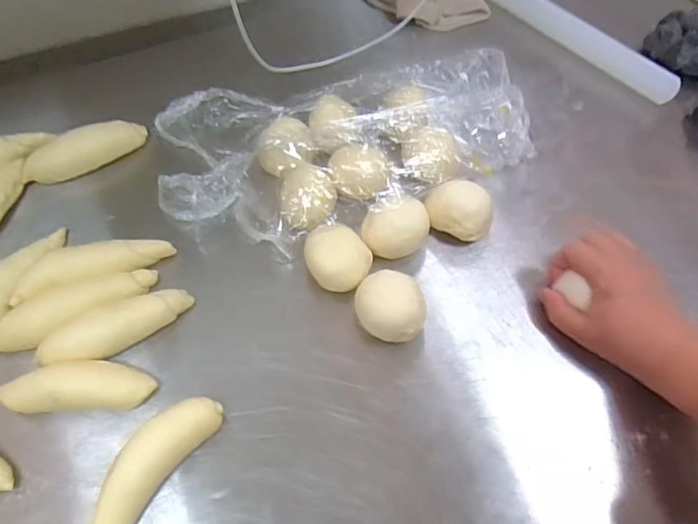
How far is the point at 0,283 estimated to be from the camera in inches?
16.74

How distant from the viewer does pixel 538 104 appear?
1.942 ft

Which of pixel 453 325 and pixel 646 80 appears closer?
pixel 453 325

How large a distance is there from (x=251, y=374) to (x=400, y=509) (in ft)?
0.502

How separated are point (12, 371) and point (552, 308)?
0.441 meters

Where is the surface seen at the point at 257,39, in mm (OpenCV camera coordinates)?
(-151, -368, 883)

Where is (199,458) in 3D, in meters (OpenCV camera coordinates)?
(-0.109, 0.143, 0.390)

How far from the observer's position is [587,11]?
0.688 m

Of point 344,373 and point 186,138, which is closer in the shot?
point 344,373

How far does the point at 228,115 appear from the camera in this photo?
561 millimetres

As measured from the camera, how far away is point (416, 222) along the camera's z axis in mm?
467

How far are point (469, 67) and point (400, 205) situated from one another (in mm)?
199

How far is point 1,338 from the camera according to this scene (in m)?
0.416

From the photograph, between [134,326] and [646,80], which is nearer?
[134,326]

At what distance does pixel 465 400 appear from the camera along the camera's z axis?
40.7 cm

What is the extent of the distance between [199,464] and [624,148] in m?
0.507

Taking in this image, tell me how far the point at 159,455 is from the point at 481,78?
1.508ft

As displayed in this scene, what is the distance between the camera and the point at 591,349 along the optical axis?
1.388 ft

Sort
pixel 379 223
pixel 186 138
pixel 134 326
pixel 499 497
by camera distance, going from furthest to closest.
1. pixel 186 138
2. pixel 379 223
3. pixel 134 326
4. pixel 499 497

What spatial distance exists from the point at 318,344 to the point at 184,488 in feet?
0.476

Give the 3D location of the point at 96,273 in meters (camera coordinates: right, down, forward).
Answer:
(-0.209, 0.010, 0.440)

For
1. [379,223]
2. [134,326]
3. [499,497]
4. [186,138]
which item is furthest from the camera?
[186,138]

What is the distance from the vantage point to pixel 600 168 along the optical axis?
54.3cm
